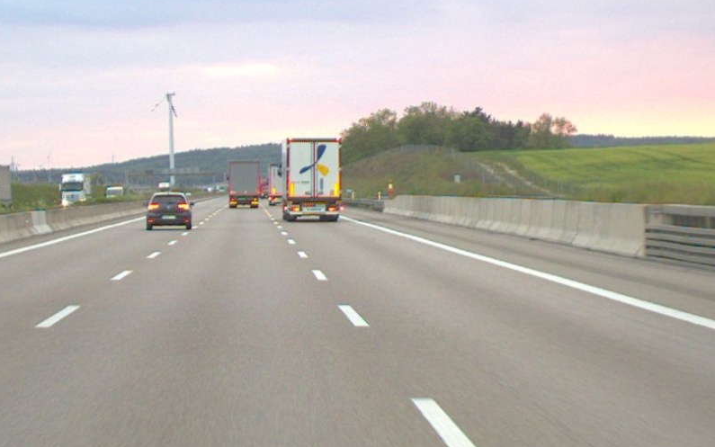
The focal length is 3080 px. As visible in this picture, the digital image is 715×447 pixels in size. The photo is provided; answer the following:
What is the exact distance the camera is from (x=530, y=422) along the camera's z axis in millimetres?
22024

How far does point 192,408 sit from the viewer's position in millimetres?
23577

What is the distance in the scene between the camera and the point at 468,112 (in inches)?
1437

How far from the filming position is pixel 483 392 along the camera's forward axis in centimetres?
2521

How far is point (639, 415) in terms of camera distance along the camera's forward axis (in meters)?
22.7

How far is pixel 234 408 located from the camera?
23527mm

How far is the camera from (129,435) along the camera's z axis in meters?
20.4

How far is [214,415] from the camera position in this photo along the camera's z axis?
74.2 feet

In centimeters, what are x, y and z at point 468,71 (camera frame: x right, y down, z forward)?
(130, -178, 3633)

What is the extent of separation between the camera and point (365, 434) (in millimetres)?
20554
